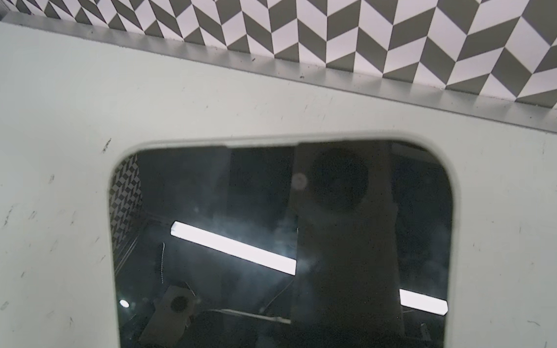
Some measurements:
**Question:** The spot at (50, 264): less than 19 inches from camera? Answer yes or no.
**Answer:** Yes.

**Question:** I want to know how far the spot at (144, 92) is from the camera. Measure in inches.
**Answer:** 12.3

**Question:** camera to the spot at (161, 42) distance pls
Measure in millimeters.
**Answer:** 357

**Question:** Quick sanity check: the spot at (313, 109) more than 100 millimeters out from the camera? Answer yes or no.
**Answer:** Yes.

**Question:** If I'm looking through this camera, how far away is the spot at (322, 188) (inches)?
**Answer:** 2.4

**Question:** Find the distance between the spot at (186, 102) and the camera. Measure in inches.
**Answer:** 12.0

